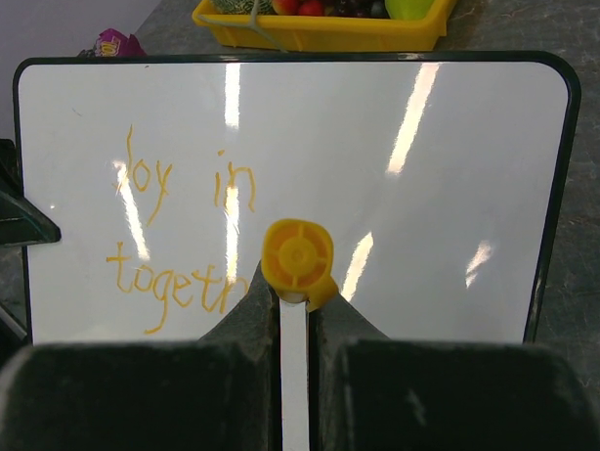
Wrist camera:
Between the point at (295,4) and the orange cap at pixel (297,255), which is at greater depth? Probably the point at (295,4).
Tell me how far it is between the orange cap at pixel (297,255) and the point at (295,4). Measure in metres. Best guess: 0.530 m.
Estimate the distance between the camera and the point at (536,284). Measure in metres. Roughly 0.216 m from the viewpoint.
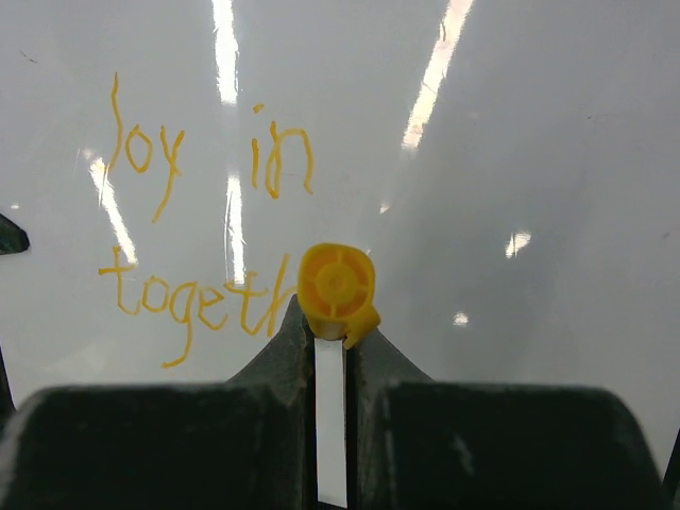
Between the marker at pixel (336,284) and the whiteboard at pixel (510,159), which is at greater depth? Probably the whiteboard.
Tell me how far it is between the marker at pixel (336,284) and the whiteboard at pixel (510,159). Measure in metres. Best guess: 0.134 m.
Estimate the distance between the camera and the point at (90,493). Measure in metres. Roughly 0.028 m from the viewpoint.
